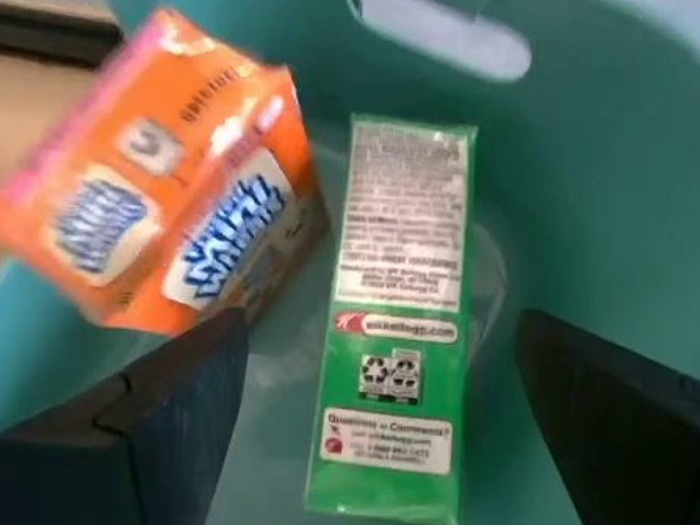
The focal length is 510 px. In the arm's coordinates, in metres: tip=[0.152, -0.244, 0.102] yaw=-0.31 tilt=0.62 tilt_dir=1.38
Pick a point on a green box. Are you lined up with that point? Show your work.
Green box: pixel (398, 311)
Where the gripper would land if lowered vertically: (387, 342)
Gap right in the image ≈ 0.003 m
Gap up in the image ≈ 0.009 m
Image right, in the arm's axes = (cos(yaw), sin(yaw)) = (cos(-0.31), sin(-0.31)) = (0.952, -0.305)
Image up, in the arm's axes = (-sin(yaw), cos(yaw)) = (0.305, 0.952)
Move = gap right × image right + gap up × image up = 0.003 × (0.952, -0.305) + 0.009 × (0.305, 0.952) = (0.006, 0.008) m
Target = tip + move = (0.152, -0.244) + (0.006, 0.008) = (0.158, -0.236) m
Length of the move = √(0.006² + 0.008²) = 0.010 m
Lined up (within 0.02 m)? 0.010 < 0.02, so yes
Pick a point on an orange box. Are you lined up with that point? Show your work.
Orange box: pixel (154, 201)
Where the gripper would land if lowered vertically: (387, 342)
Gap right in the image ≈ -0.051 m
Gap up in the image ≈ 0.028 m
Image right, in the arm's axes = (cos(yaw), sin(yaw)) = (cos(-0.31), sin(-0.31)) = (0.952, -0.305)
Image up, in the arm's axes = (-sin(yaw), cos(yaw)) = (0.305, 0.952)
Move = gap right × image right + gap up × image up = -0.051 × (0.952, -0.305) + 0.028 × (0.305, 0.952) = (-0.040, 0.042) m
Target = tip + move = (0.152, -0.244) + (-0.040, 0.042) = (0.112, -0.202) m
Length of the move = √((-0.040)² + 0.042²) = 0.058 m
Lined up (within 0.02 m)? 0.058 ≥ 0.02, so no
